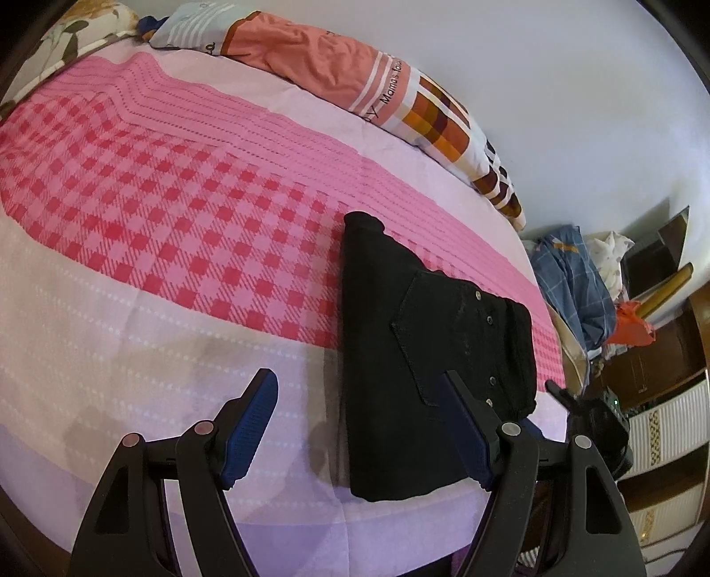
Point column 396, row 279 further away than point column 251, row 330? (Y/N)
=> Y.
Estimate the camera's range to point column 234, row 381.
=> 15.1 centimeters.
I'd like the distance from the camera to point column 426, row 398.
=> 18.8 centimeters.
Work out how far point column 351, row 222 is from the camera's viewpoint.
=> 24.6 centimeters.
